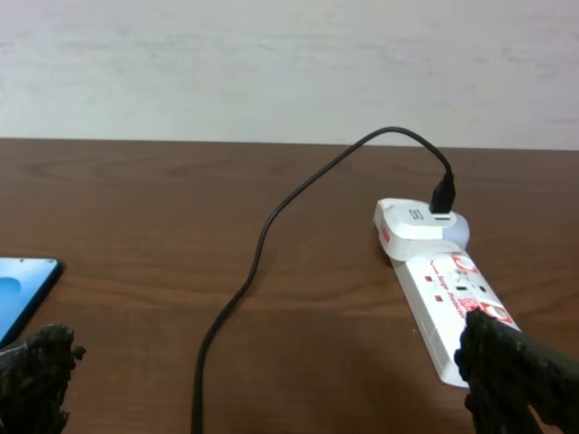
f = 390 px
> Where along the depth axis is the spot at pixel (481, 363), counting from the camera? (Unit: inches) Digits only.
3.6
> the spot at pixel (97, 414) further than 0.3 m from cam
nope
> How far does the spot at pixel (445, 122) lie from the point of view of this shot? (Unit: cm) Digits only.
60.1
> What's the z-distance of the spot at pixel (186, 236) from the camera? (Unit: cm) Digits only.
39.4
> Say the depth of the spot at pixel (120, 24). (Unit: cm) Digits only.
50.4
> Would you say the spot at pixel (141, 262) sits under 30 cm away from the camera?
nope
